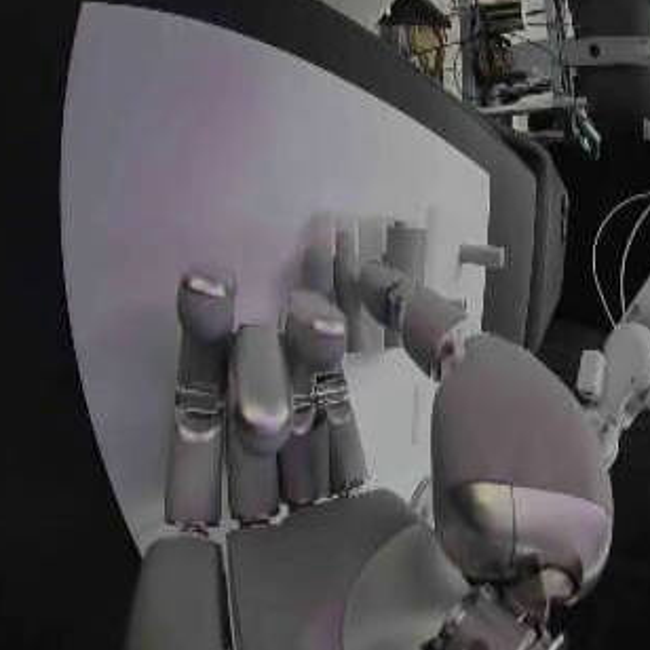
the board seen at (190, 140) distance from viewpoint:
9.9 cm
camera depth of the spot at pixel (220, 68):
10.0 cm
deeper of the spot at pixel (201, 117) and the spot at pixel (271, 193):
the spot at pixel (271, 193)
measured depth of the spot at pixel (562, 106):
64.1 cm
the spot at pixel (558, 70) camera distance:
63.5 cm
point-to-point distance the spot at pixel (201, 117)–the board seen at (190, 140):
0.9 cm
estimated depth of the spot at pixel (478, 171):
26.9 cm
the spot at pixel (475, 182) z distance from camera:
26.7 cm
